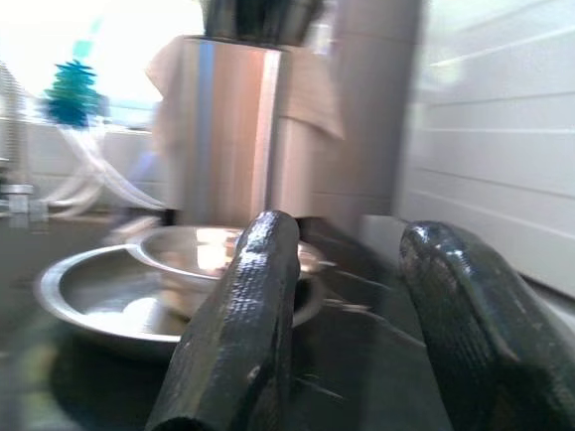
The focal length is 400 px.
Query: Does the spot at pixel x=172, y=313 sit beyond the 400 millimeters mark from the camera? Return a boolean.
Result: false
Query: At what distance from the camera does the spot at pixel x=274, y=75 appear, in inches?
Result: Around 16.3 inches.
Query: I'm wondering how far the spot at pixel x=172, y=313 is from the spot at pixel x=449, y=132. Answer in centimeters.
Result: About 36.6 centimeters.
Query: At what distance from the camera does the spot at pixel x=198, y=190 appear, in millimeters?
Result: Its depth is about 416 millimeters.
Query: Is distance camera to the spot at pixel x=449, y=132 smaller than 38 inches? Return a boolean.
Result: true
